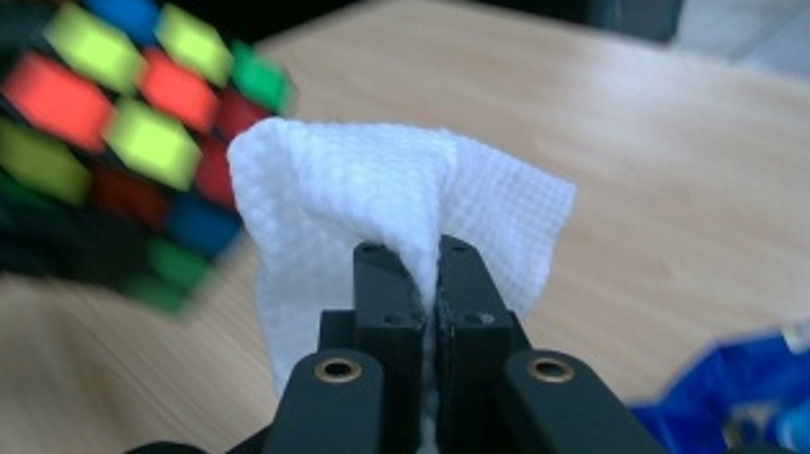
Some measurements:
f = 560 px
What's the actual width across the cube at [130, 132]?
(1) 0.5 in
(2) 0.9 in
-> 2
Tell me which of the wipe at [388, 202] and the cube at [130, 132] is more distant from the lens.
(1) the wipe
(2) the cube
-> 2
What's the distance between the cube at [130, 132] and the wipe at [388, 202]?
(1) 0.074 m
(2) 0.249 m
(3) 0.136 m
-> 1
